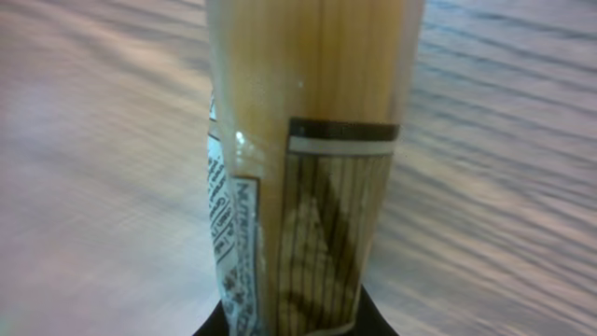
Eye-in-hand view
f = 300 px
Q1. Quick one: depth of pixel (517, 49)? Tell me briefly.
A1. 10.8 cm.

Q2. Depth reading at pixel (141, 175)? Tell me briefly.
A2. The depth is 14.7 cm.

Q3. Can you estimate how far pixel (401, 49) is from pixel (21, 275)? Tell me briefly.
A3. It's about 24.7 cm.

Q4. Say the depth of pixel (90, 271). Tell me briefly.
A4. Around 17.5 cm.

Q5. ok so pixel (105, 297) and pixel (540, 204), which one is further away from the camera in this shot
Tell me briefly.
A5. It's pixel (105, 297).

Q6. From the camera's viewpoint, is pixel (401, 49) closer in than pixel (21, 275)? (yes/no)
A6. yes

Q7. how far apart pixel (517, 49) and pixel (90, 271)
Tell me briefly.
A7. Best guess: 23.5 cm.

